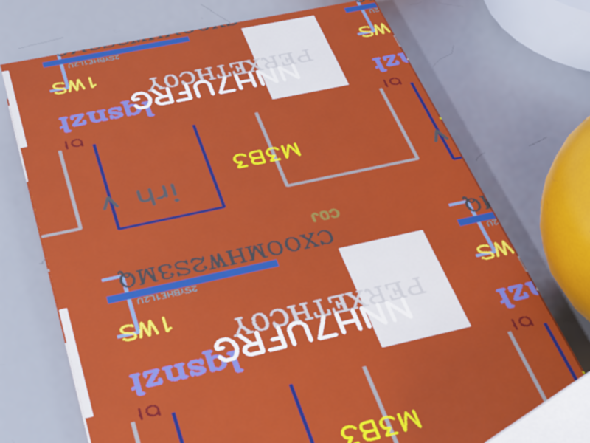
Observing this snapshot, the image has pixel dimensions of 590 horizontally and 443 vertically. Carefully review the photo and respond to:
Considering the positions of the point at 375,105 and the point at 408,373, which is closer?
the point at 408,373

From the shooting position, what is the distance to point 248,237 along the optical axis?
38.1 cm

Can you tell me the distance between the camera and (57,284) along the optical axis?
368 mm

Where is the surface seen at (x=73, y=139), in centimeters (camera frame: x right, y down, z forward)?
(-6.8, -2.5, 40.8)

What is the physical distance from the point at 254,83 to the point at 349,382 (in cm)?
12.0

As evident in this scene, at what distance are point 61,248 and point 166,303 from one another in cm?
3.7

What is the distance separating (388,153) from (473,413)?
0.318 ft

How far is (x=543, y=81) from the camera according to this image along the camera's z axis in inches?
17.86

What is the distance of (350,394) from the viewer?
0.344 metres

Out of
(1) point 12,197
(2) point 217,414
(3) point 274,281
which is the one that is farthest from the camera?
(1) point 12,197

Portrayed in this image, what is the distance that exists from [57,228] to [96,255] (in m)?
0.016

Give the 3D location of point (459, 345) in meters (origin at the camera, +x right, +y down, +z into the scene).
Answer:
(0.044, 0.033, 0.355)

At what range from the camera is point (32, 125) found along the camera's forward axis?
412mm

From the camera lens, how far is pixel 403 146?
1.338 feet

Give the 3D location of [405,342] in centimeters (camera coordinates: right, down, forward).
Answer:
(2.9, 3.2, 35.6)

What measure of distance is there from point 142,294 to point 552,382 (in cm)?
11.2

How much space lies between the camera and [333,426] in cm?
33.7

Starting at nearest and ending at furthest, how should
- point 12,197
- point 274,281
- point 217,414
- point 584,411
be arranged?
1. point 584,411
2. point 217,414
3. point 274,281
4. point 12,197

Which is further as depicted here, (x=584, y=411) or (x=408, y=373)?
(x=408, y=373)

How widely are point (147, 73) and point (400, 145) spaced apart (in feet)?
0.282

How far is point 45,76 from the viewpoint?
0.428 metres

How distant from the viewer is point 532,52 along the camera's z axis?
0.464 meters

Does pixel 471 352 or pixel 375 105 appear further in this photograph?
pixel 375 105
